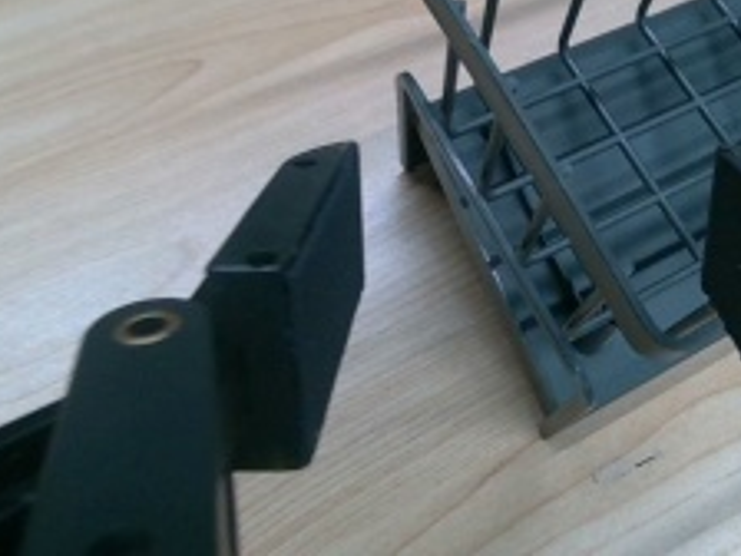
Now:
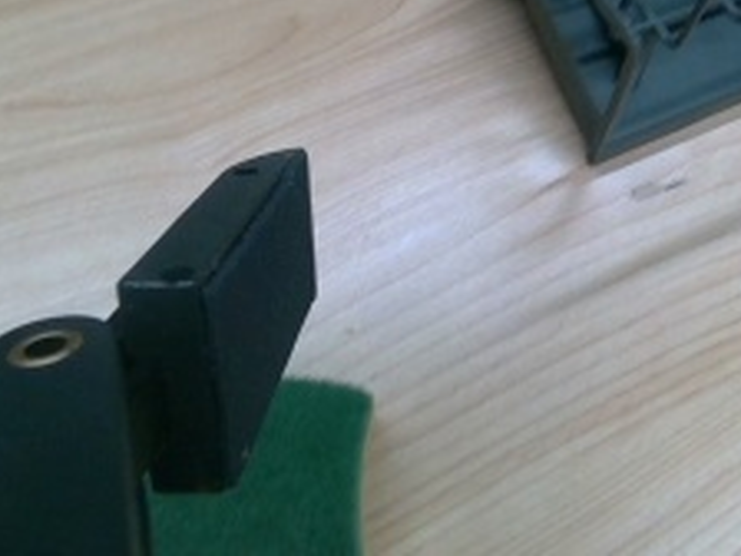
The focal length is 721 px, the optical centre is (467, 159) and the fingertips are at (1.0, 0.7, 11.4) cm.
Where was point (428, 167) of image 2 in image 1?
[346, 453]
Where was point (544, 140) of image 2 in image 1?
[488, 405]
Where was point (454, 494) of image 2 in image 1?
out of view
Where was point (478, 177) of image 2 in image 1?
[406, 464]
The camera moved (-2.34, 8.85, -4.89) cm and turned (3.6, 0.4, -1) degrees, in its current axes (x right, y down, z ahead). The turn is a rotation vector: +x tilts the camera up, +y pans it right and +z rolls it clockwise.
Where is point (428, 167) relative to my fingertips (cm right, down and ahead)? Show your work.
In image 1: (346, 453)
Lens distortion: small
With the camera's turn undone = (346, 453) rotated by (-3.6, -0.4, 1) degrees = (332, 505)
Shift in y = 505 − 167 = 338 px
Pixels from centre = 505 − 159 = 346 px
Depth = (focal length × move down − pixels from centre × move ahead) / shift = (721 × 8.85 − 346 × (-4.89)) / 338 = (6380.85 − (-1691.94)) / 338 = 8072.79 / 338 = 23.9 cm
Right of the camera = (x − centre x) × depth / focal length = (428 − 467) × 23.9 / 721 = -1.3 cm
Down from the camera = (y − centre y) × depth / focal length = (167 − 159) × 23.9 / 721 = 0.3 cm
From the fingertips = (right, down, depth) − fingertips = (-1.3, 0.3, 23.9) − (1.0, 0.7, 11.4) = (-2.3, -0.4, 12.5) cm
If I closed now, would that point be between the fingertips? no
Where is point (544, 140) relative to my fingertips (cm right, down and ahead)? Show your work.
In image 1: (488, 405)
Lens distortion: small
With the camera's turn undone = (488, 405) rotated by (-3.6, -0.4, 1) degrees = (479, 457)
Shift in y = 457 − 140 = 317 px
Pixels from centre = 457 − 159 = 298 px
Depth = (focal length × move down − pixels from centre × move ahead) / shift = (721 × 8.85 − 298 × (-4.89)) / 317 = (6380.85 − (-1457.22)) / 317 = 7838.07 / 317 = 24.7 cm
Right of the camera = (x − centre x) × depth / focal length = (544 − 467) × 24.7 / 721 = 2.6 cm
Down from the camera = (y − centre y) × depth / focal length = (140 − 159) × 24.7 / 721 = -0.7 cm
From the fingertips = (right, down, depth) − fingertips = (2.6, -0.7, 24.7) − (1.0, 0.7, 11.4) = (1.6, -1.4, 13.3) cm
If I closed now, would that point be between the fingertips? no
